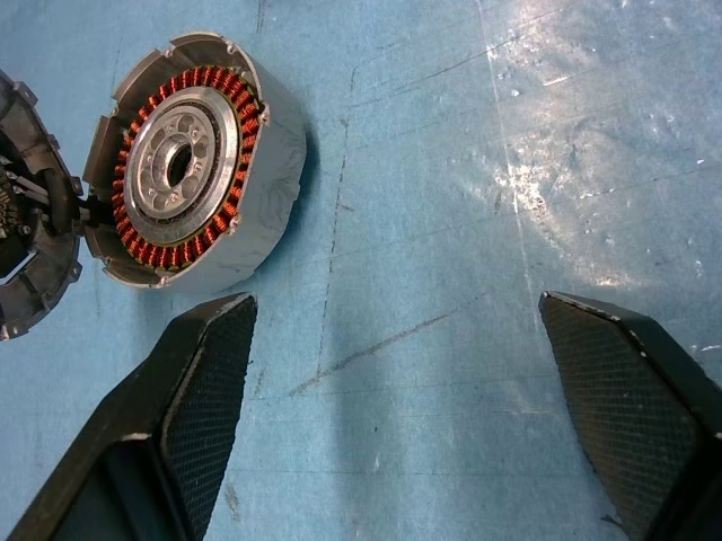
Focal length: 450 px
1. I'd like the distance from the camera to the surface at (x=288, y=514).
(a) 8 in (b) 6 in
b
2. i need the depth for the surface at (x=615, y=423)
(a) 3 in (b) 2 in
a
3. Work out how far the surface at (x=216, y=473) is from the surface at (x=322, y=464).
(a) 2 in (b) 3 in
b
